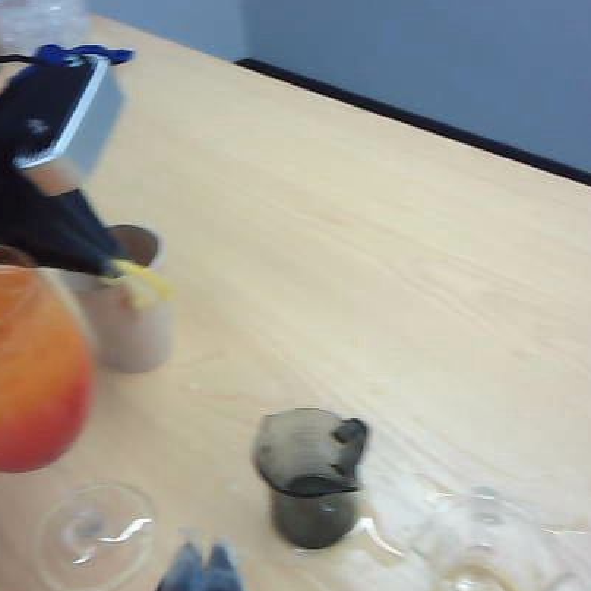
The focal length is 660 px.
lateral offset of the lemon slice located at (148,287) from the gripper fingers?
0.080 m left or so.
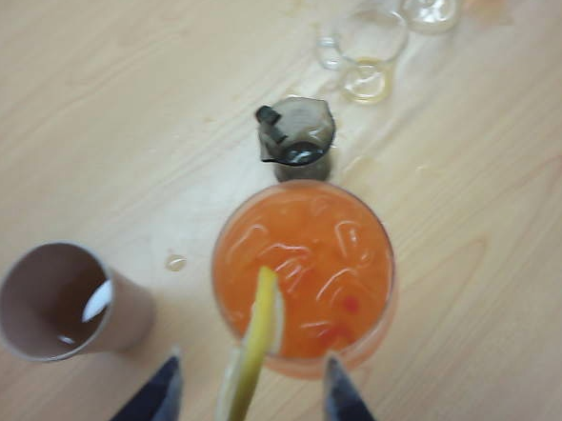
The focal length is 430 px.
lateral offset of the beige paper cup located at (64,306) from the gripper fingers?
0.161 m left or so.
